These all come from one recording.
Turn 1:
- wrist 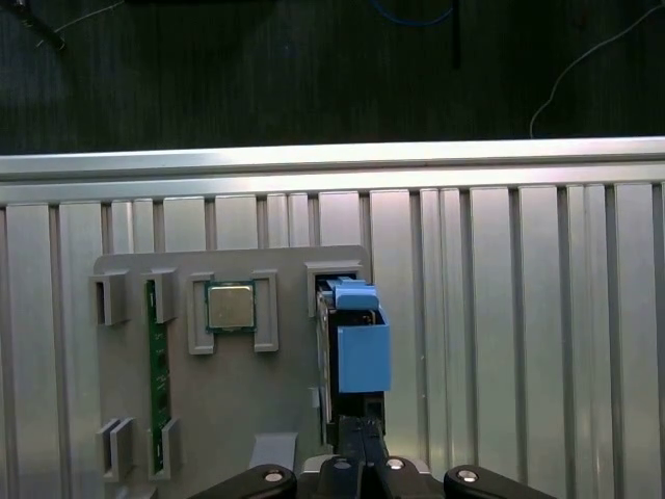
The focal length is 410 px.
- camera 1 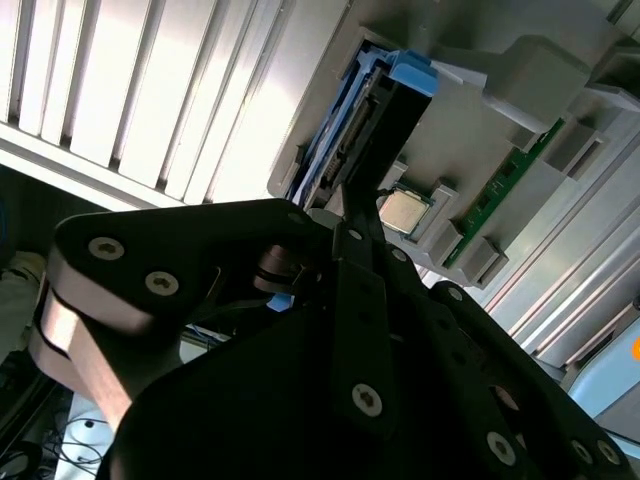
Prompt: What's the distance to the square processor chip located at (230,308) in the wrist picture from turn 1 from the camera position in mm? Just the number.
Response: 295

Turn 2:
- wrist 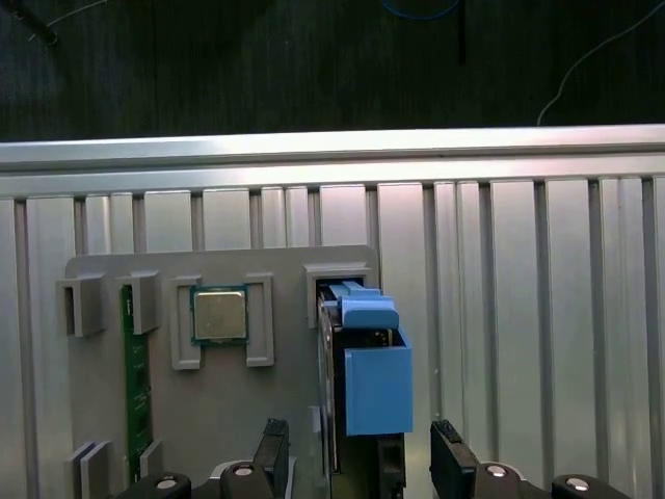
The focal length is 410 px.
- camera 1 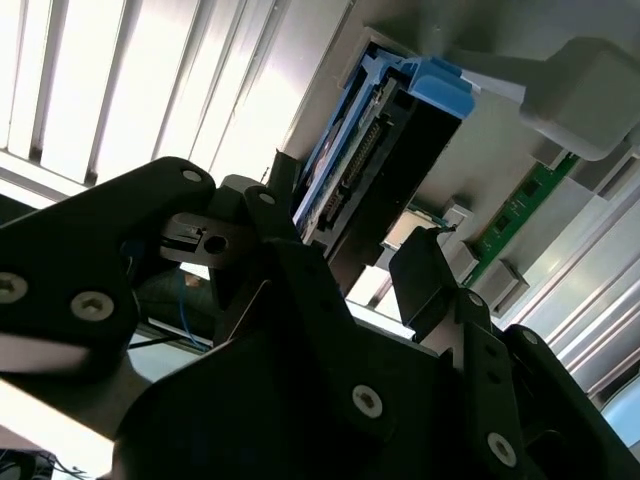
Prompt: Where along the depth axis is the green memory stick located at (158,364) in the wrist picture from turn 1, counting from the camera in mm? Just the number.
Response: 290

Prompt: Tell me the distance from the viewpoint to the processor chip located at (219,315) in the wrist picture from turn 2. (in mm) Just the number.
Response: 256

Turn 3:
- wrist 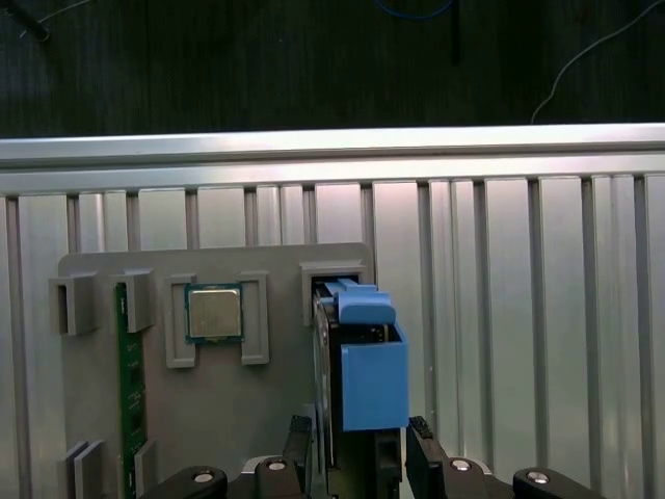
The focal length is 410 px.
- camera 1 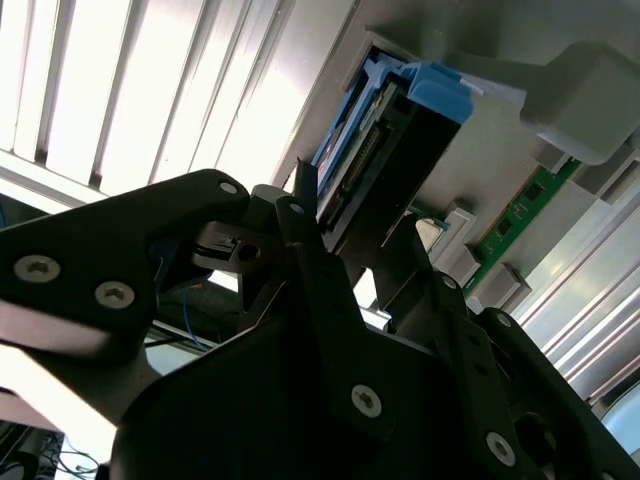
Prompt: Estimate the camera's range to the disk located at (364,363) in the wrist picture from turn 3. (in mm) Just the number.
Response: 124

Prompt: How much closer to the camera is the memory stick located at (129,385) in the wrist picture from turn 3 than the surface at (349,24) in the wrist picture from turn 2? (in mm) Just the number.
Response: 820

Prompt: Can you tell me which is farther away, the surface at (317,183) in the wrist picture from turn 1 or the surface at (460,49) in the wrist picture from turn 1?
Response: surface at (460,49) in the wrist picture from turn 1

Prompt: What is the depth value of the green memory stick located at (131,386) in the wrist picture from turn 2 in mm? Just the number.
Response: 245

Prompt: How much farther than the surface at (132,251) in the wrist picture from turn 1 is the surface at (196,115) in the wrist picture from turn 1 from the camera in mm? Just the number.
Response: 783

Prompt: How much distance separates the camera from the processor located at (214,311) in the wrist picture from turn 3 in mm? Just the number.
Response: 255

